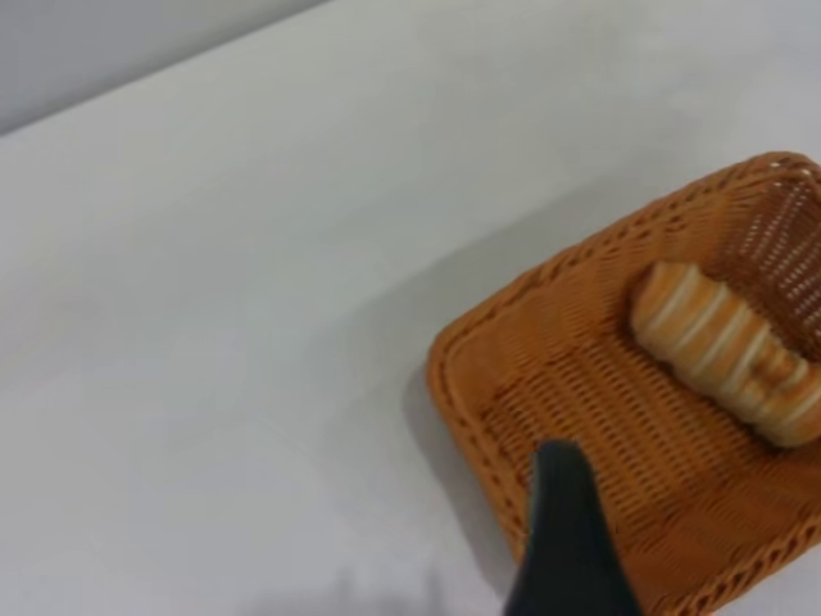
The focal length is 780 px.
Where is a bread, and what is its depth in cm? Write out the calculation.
Location: (690, 321)
Endpoints: (701, 392), (764, 319)
Size in pixels = sqrt((764 - 701)**2 + (392 - 319)**2) = 96 px
Actual size ~ 6.0 cm
Distance = focal length * actual size / size in pixels = 780 * 6.0 / 96 = 48.8 cm
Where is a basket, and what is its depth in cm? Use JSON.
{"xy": [711, 507], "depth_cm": 49.5}
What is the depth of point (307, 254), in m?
0.557
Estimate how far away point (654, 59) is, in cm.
63.3
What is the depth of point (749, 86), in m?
0.630
